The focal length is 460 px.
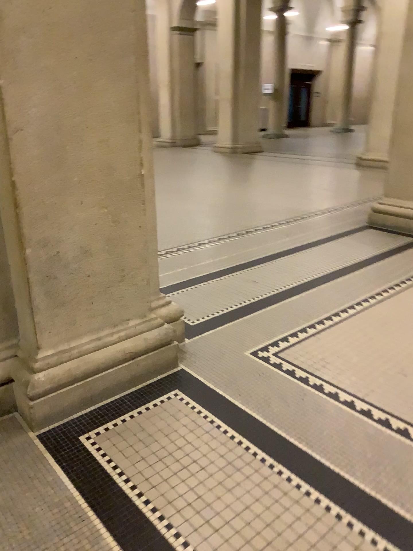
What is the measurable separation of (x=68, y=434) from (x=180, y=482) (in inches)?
19.7

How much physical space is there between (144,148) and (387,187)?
370 centimetres

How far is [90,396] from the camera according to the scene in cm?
195

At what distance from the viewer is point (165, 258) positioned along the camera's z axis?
3.75 metres

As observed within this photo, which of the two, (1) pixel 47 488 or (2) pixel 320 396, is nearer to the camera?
(1) pixel 47 488

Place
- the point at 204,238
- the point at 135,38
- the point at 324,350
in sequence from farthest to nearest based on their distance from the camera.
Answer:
the point at 204,238, the point at 324,350, the point at 135,38

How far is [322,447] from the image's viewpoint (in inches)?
67.3

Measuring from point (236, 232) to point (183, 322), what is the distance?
6.64ft

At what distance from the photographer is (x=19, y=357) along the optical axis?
6.23 feet

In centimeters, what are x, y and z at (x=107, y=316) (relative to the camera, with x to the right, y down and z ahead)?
(-43, 20, 199)

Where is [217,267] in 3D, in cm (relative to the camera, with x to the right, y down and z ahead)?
(9, -2, 358)

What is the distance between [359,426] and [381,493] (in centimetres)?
34

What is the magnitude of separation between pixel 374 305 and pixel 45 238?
6.90 feet

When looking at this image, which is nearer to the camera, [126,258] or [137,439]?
[137,439]

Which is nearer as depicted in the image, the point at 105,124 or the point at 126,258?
the point at 105,124

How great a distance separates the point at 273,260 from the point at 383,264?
2.85ft

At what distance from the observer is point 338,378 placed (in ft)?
7.05

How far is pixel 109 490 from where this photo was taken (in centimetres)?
151

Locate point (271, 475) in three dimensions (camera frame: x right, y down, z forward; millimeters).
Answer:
(226, 711, 1580)

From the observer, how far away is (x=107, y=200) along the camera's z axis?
1842 millimetres

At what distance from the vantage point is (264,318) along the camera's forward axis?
109 inches

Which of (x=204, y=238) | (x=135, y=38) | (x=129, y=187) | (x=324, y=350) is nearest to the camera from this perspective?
(x=135, y=38)

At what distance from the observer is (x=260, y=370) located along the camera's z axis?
2.21 metres
